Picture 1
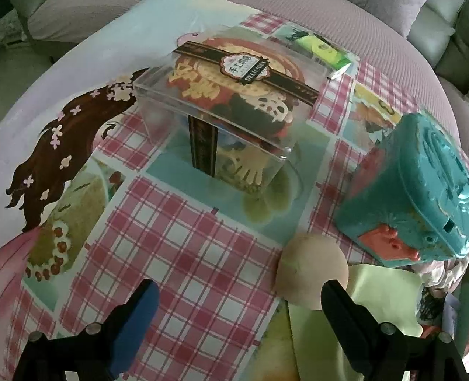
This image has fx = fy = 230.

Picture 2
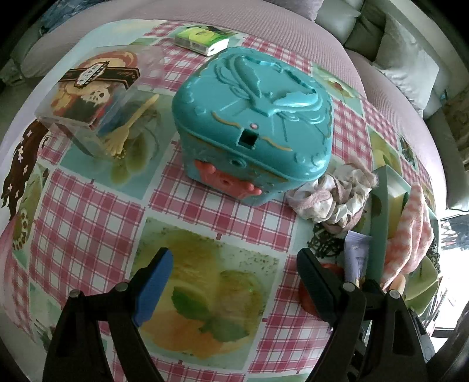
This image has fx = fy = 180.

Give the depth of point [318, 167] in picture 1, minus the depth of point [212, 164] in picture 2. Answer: 8.3 cm
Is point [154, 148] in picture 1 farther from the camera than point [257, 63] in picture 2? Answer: Yes
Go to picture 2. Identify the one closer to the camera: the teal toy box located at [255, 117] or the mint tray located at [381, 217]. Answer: The teal toy box
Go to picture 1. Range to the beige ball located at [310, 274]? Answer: 12.5 cm
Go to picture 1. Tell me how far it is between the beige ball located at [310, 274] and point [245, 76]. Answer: 12.4 cm
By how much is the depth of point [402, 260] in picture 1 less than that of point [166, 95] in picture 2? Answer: 3.5 cm
